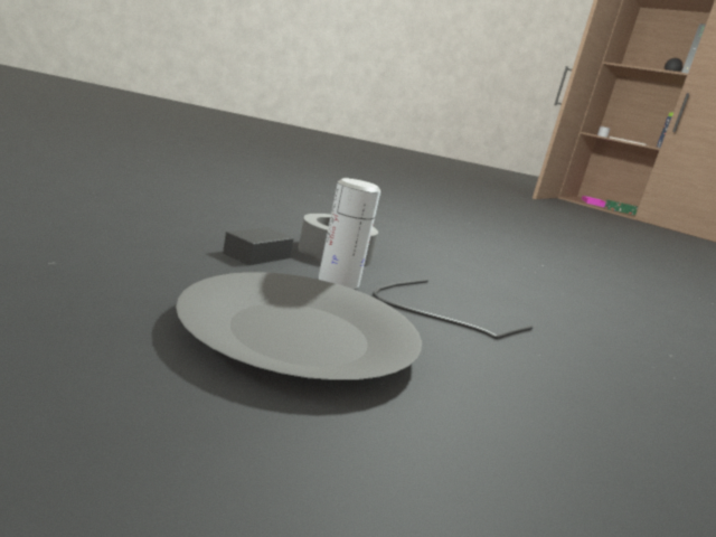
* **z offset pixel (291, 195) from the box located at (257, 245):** 50.6 cm
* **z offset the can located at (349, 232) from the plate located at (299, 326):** 10.8 cm
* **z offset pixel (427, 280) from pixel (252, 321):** 26.0 cm
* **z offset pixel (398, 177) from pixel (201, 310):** 142.3 cm
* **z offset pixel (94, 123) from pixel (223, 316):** 108.1 cm
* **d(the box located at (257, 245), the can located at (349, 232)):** 12.8 cm
